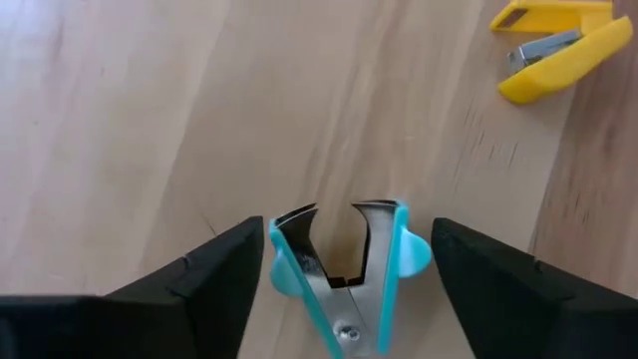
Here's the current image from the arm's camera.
From the camera's view, the space between the yellow stapler and the teal staple remover lies on which side of the teal staple remover, left or right? Answer: right
When the yellow stapler is spotted after the teal staple remover during a straight side-to-side glance across the photo, toward which side, right or left, is the glance moving? Answer: right
If you crop this photo a little at a time from the top edge, which of the teal staple remover or the yellow stapler gets cut off first? Answer: the yellow stapler
